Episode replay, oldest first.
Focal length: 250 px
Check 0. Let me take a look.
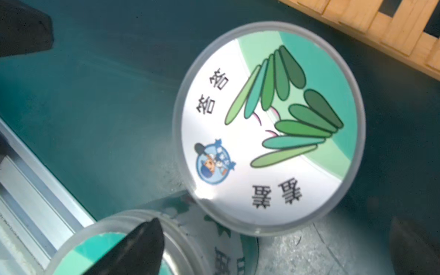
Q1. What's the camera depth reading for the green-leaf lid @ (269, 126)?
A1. 4.1 inches

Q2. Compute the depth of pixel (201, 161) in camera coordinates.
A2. 4.5 inches

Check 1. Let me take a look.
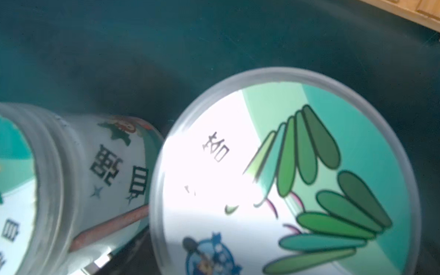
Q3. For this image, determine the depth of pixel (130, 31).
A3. 8.5 inches

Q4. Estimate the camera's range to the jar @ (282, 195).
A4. 2.9 inches

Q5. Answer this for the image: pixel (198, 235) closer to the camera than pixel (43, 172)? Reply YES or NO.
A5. YES

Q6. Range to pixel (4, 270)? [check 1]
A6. 5.0 inches

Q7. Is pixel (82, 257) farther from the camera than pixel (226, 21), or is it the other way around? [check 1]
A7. pixel (226, 21)

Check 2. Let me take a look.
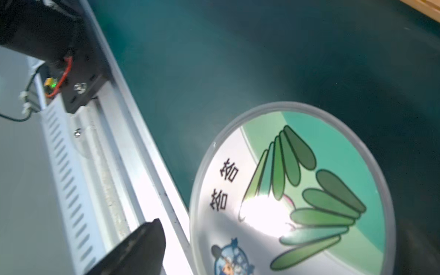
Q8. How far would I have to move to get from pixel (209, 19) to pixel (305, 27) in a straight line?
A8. 4.3 inches

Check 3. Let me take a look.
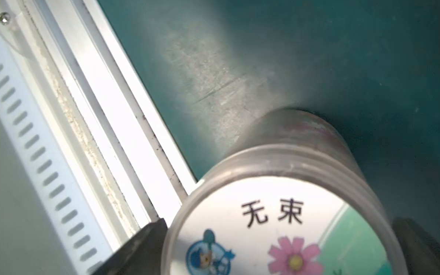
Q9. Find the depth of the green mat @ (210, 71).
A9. 7.1 inches

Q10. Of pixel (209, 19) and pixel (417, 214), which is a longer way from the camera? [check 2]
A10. pixel (209, 19)

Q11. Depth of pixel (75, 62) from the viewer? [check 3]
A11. 8.8 inches

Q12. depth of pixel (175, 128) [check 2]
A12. 10.0 inches

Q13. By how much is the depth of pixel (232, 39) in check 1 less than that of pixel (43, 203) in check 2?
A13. 6.4 inches

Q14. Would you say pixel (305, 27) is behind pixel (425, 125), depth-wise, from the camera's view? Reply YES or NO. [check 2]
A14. YES

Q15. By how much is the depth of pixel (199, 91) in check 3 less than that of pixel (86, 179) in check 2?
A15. 4.9 inches

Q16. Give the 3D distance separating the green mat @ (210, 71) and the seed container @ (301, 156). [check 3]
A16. 4.5 inches

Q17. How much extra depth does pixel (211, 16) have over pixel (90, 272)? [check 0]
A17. 4.9 inches

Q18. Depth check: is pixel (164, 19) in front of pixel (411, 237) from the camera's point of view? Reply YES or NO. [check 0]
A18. NO

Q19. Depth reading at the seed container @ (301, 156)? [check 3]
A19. 3.4 inches

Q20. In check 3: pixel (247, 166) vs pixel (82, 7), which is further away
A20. pixel (82, 7)

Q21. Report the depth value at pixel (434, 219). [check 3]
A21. 5.6 inches

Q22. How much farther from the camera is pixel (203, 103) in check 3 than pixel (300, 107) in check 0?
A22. 3.5 inches

